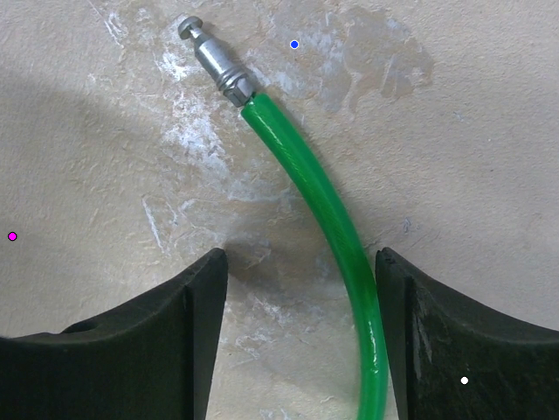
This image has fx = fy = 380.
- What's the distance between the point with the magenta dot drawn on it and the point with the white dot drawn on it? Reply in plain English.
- Best guess: 17.0 centimetres.
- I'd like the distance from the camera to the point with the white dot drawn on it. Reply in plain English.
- The point with the white dot drawn on it sits about 6.5 centimetres away.
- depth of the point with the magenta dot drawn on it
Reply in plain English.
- It's about 15.9 centimetres away.
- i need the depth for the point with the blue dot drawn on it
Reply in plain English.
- Estimated at 13.6 centimetres.
